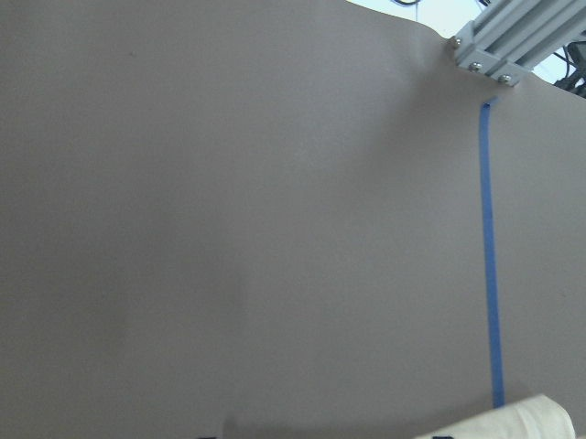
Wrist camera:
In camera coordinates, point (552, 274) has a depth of 370 mm.
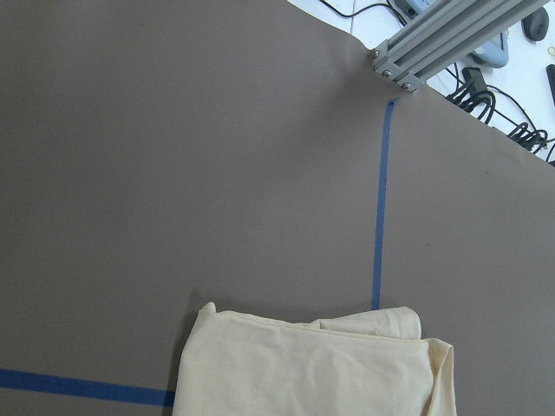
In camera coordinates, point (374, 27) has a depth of 679 mm.
